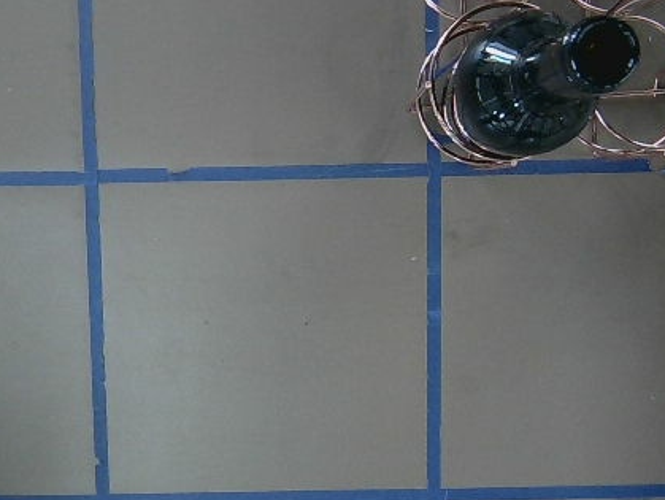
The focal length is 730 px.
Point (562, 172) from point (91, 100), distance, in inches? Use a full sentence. The distance of point (562, 172) from point (91, 100) is about 13.3 inches.
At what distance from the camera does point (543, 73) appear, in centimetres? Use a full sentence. Point (543, 73) has a depth from the camera of 30.6 centimetres.
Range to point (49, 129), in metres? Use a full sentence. Point (49, 129) lies at roughly 0.520 metres from the camera.
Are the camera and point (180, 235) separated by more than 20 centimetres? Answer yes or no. Yes
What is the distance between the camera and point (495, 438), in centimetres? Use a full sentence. The distance from the camera to point (495, 438) is 53.9 centimetres.
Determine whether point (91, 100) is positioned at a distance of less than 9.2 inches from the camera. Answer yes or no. No
